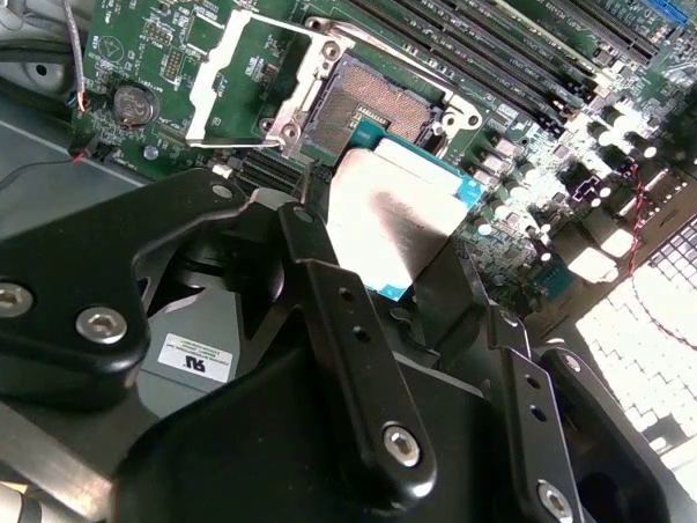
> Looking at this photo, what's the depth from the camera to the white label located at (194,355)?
about 19.3cm
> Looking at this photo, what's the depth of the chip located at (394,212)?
about 14.6cm
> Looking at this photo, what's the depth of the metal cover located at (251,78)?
about 22.9cm
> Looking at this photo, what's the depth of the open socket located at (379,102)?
about 23.3cm
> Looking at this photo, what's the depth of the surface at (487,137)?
about 24.5cm
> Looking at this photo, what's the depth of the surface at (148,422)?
about 6.4cm
